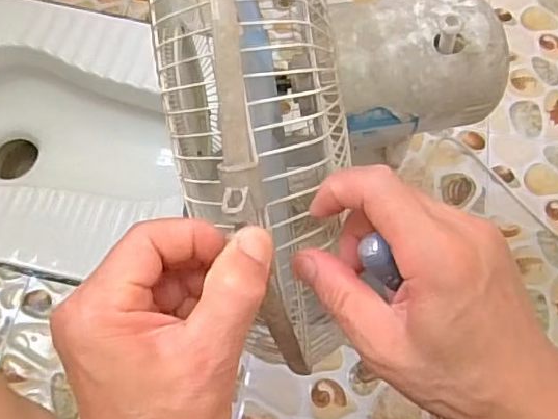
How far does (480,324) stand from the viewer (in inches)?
9.94

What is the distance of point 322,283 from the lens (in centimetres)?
28.8

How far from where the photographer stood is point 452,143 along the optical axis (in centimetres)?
88.7

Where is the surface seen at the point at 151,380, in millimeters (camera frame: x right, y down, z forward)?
(-50, 64, 243)

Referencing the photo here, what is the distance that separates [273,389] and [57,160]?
1.805 feet

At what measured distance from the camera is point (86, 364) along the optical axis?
242mm

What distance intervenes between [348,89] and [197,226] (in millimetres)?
192

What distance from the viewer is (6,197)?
2.691 ft

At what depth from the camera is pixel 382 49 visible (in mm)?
413

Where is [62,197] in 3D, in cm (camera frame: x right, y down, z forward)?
(-30.0, -2.2, 83.0)

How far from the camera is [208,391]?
0.806ft

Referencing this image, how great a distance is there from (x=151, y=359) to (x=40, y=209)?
0.637 metres

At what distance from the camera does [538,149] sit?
0.899 m

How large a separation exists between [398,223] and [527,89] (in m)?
0.786

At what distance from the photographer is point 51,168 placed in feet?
3.376

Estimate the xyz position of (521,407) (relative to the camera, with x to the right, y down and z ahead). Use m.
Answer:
(0.099, 0.079, 0.259)
